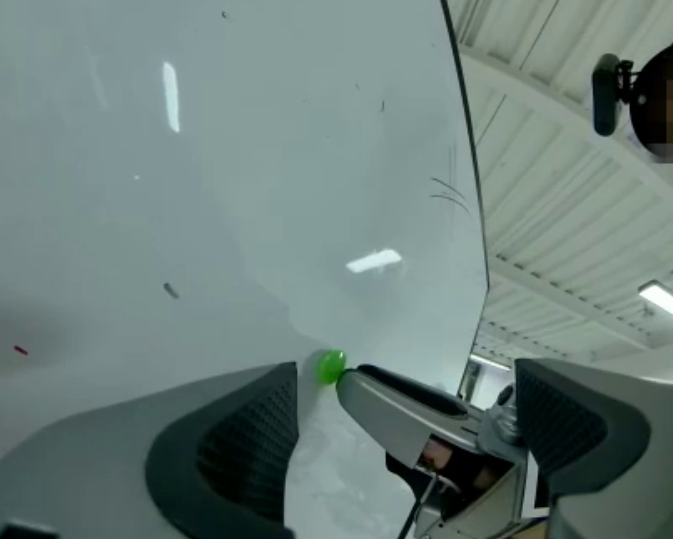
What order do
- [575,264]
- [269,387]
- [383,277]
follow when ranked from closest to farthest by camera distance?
[269,387], [383,277], [575,264]

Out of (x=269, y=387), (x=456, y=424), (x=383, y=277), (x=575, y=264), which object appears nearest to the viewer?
(x=269, y=387)

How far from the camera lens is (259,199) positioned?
0.143 m

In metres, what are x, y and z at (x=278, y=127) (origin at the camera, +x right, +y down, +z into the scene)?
(-0.038, -0.081, 0.139)

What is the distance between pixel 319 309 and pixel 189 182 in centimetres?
11.9

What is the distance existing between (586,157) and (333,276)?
6.406ft

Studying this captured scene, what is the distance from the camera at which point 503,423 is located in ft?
0.396

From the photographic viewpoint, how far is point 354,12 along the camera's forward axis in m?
0.148

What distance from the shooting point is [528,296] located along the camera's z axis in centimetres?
245.8

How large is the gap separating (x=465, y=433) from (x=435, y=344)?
0.318 meters

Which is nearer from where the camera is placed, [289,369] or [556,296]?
[289,369]

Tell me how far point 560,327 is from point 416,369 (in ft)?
12.411

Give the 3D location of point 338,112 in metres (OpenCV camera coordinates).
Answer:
(-0.004, -0.114, 0.168)

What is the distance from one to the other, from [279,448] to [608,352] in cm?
492.3

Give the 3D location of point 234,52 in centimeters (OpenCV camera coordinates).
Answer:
(-6.2, -10.9, 10.8)

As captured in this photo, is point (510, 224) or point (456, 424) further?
point (510, 224)

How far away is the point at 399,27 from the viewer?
0.190m

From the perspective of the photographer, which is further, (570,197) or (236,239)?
(570,197)

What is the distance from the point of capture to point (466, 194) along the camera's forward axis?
0.431 metres

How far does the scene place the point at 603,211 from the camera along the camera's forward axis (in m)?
1.188

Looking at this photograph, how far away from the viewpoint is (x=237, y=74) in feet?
0.371

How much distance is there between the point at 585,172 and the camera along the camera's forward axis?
43.28 inches

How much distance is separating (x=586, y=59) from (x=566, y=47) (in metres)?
0.134
